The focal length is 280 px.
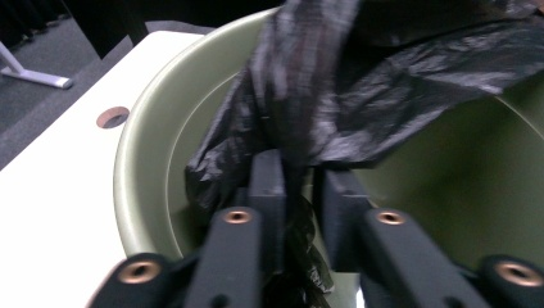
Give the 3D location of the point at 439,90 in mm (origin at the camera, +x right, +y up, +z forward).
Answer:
(57, 22, 95)

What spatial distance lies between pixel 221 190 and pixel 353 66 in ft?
0.240

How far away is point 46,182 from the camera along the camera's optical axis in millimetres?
355

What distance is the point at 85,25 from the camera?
127.7 centimetres

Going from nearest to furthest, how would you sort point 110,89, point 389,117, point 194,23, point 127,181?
1. point 389,117
2. point 127,181
3. point 110,89
4. point 194,23

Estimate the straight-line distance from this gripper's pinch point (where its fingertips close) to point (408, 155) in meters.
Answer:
0.127

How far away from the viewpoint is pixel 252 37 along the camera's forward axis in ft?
0.604

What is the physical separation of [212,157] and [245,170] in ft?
0.061

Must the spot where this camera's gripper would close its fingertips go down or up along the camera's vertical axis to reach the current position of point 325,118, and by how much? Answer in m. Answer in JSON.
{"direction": "up", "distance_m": 0.019}

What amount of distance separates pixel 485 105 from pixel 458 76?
0.327 ft

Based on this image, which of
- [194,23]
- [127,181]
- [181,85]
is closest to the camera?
[127,181]

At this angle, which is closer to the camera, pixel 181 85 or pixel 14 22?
pixel 181 85

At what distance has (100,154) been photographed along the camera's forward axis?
0.378 meters

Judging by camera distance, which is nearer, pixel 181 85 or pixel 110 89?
pixel 181 85

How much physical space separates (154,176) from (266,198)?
0.085m

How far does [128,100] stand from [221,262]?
46.0 cm

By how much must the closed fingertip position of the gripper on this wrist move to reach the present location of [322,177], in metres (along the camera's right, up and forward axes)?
(0.007, 0.000, -0.025)

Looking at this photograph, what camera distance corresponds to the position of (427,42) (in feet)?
0.355

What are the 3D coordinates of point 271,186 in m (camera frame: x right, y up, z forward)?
(0.000, -0.009, 0.079)

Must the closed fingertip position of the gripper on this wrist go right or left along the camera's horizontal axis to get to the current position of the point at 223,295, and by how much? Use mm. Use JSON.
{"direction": "left", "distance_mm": 18}

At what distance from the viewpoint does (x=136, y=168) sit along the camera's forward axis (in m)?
0.123

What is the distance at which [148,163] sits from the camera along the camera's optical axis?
135mm

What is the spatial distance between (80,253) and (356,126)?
0.328 m

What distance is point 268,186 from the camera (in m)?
0.079

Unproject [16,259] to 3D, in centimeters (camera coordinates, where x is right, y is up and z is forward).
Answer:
(-27.2, -11.2, 29.5)

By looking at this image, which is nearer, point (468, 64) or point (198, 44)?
point (468, 64)

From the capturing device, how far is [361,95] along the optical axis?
0.334 ft
